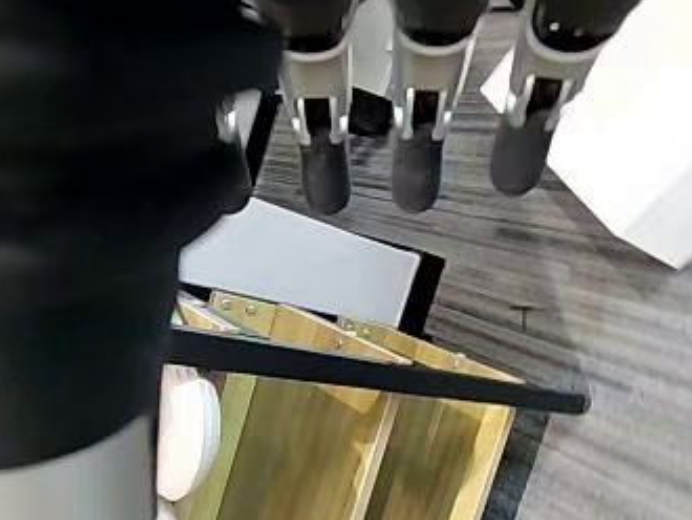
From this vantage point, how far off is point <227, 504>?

68.9 centimetres

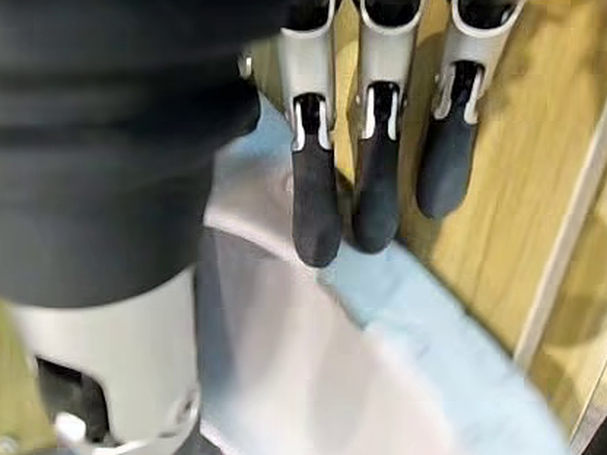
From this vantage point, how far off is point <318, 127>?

13.3 centimetres

